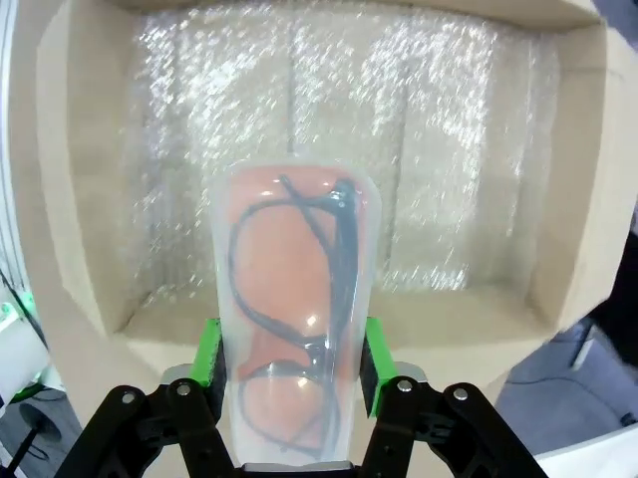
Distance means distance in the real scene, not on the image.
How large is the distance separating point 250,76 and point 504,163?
227 millimetres

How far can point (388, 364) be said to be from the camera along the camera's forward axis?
114mm

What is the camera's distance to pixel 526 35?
9.14 inches

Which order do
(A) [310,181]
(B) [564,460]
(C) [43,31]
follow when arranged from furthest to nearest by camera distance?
(B) [564,460], (C) [43,31], (A) [310,181]

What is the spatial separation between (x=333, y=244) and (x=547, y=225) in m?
0.243

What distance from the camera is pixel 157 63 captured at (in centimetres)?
24.5

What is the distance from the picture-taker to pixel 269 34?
0.800 feet

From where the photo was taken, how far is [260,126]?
10.80 inches

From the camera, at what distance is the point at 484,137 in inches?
10.93

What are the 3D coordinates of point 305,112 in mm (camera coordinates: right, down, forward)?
(-11, -106, 271)

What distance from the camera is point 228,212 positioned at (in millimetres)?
117

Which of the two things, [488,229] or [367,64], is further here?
[488,229]

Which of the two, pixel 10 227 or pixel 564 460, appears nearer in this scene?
pixel 10 227

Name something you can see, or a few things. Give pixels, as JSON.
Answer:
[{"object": "pink glasses case", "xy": [294, 300]}]

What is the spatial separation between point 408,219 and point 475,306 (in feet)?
0.320

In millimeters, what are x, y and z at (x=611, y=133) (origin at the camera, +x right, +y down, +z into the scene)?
(218, -84, 195)

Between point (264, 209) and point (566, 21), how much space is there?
269mm

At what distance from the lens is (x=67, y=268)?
0.260 meters
